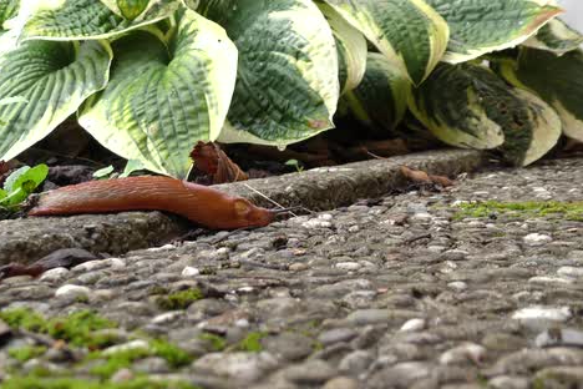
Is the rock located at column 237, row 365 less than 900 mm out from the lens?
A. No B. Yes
B
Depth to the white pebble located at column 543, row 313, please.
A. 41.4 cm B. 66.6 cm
A
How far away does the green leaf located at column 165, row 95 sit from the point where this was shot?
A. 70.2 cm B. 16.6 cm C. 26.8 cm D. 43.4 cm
A
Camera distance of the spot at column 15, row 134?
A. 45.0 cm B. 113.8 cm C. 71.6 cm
C
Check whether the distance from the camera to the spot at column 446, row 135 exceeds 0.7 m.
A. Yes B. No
A
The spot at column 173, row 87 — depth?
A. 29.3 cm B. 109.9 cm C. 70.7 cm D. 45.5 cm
C
